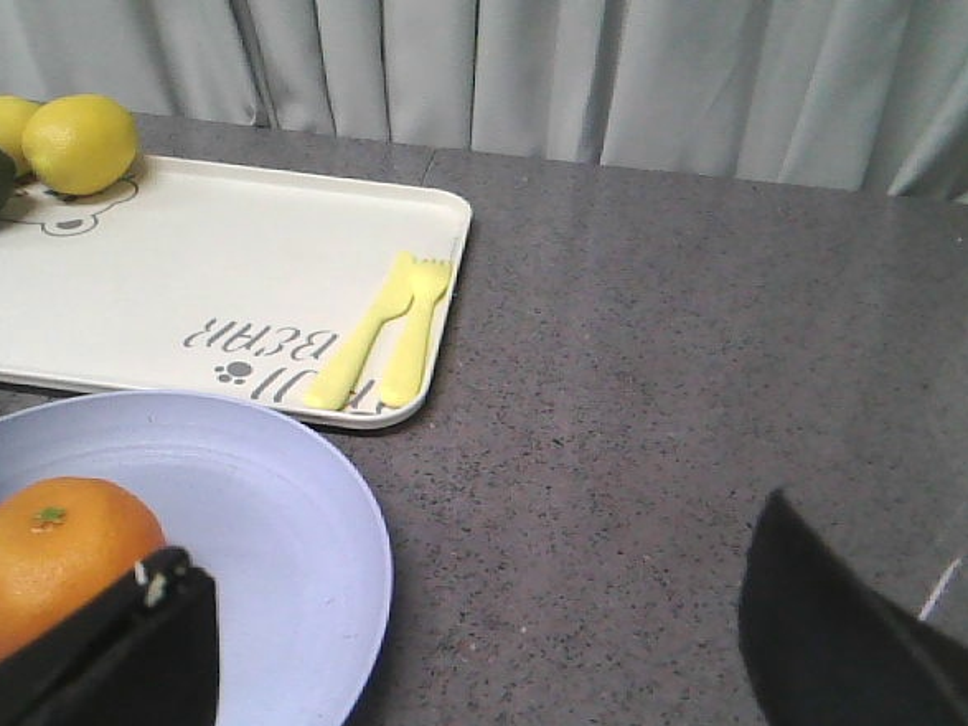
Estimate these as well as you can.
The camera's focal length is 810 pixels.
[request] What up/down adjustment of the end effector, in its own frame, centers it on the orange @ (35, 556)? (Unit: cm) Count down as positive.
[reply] 8.1
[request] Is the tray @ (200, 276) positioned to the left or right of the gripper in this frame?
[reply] left
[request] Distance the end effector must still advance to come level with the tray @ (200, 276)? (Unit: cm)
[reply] 41.2
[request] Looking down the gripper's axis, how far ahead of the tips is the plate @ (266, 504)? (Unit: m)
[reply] 0.224
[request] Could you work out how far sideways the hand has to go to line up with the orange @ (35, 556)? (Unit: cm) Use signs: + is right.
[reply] -14.5
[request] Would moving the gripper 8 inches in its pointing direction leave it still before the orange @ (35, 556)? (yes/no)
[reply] no
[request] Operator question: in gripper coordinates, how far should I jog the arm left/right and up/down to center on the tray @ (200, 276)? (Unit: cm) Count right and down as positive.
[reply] -17.0, 5.2
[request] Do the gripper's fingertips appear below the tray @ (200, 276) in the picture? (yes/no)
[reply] yes
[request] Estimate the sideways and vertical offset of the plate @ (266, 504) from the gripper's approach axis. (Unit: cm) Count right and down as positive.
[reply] -9.0, 11.1
